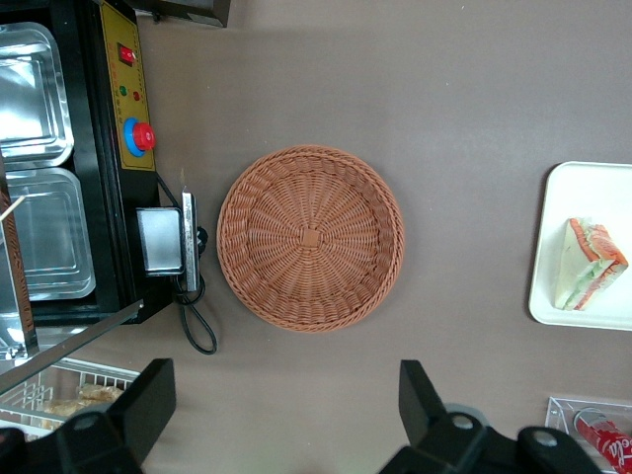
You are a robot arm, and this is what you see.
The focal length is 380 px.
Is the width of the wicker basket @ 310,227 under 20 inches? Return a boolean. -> True
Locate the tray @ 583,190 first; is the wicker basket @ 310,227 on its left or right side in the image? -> Left
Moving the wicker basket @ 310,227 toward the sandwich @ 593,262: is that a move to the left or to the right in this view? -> Right
